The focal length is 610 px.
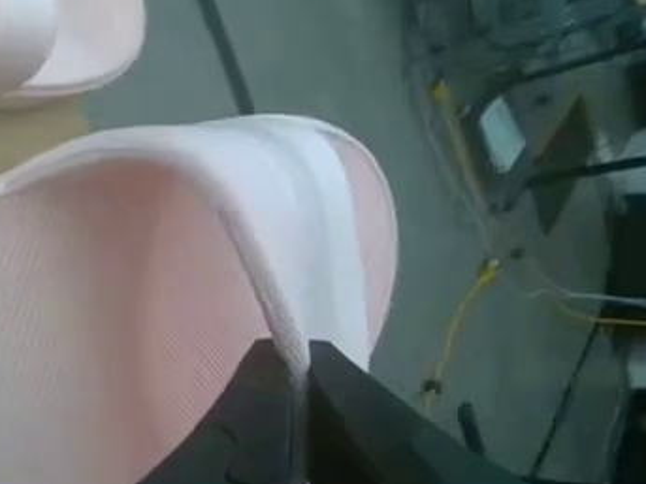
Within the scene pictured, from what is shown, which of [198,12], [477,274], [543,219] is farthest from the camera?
[543,219]

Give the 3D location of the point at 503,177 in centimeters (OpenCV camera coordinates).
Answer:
(88.2, -31.4, 326.8)

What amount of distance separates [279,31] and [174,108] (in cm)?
57.5

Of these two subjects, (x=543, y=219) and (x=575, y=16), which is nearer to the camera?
(x=575, y=16)

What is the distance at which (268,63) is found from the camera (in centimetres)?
200.5

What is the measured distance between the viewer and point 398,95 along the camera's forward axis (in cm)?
263.8

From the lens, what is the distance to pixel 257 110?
6.321ft

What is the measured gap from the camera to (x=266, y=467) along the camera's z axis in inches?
2.45

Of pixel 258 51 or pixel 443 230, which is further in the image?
pixel 443 230

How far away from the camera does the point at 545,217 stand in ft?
12.134

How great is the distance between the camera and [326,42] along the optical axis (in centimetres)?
227.2

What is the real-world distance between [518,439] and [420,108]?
5.462 ft

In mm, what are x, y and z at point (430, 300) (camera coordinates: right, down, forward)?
(433, 246, 2647)

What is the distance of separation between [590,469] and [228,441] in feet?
14.262

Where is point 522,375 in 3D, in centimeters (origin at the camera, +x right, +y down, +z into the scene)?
(98.7, 67.8, 324.7)

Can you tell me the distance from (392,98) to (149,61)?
4.035 feet

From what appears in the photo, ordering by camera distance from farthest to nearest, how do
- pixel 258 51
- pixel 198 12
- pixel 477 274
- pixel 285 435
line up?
pixel 477 274
pixel 258 51
pixel 198 12
pixel 285 435

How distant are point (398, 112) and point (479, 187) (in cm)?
69.4

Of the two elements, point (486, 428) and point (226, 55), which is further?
point (486, 428)

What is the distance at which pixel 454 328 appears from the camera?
9.060 feet

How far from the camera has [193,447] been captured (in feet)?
0.212

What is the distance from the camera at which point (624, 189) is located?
175.50 inches

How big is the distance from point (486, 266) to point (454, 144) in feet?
1.964
